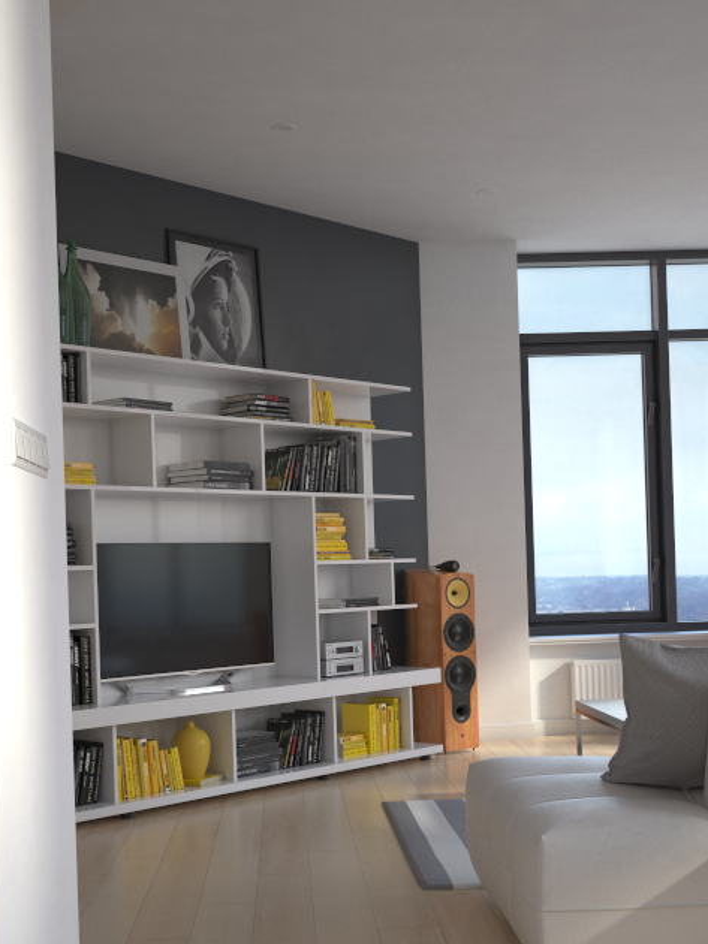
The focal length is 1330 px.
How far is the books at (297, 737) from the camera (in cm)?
667.6
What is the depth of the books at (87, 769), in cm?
577.5
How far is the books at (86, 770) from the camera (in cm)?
575.0
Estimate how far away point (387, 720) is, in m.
7.21
